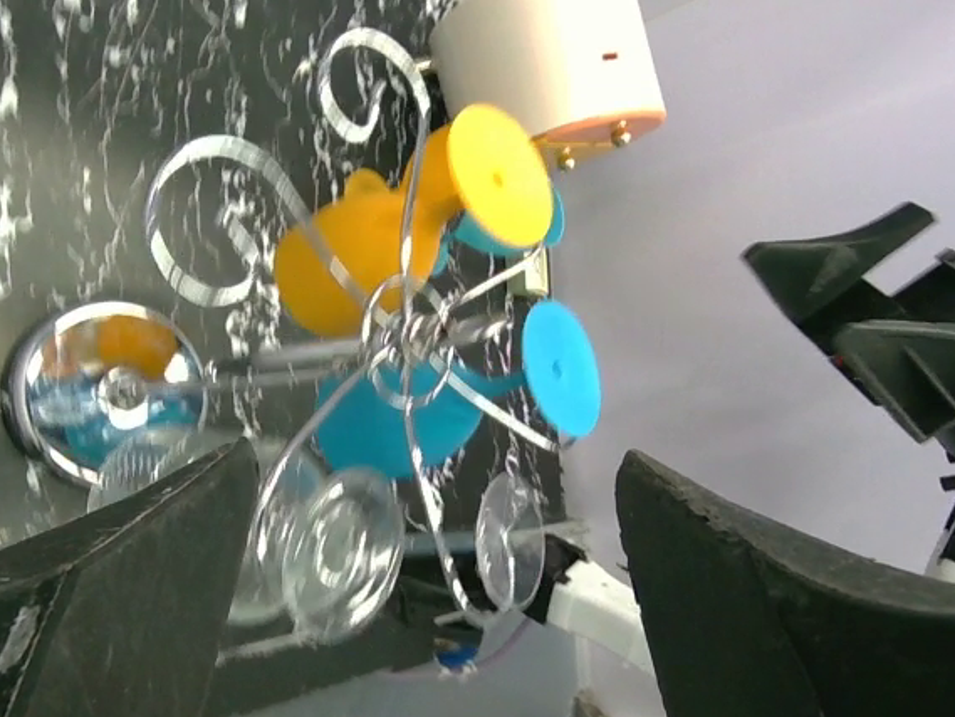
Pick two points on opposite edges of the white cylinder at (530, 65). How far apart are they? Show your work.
Physical size: about 22.7 cm
Edges: (442, 87), (644, 37)
Apparent size = sqrt((644 - 442)^2 + (87 - 37)^2) = 208 px
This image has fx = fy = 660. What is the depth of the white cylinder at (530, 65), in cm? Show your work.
Depth = focal length * physical size / apparent size = 660 * 22.7 / 208 = 72.0 cm
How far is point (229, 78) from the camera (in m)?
0.61
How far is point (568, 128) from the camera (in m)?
0.67
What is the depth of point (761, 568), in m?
0.08
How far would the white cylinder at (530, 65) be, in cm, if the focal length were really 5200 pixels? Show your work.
Depth = focal length * physical size / apparent size = 5200 * 22.7 / 208 = 567.5 cm
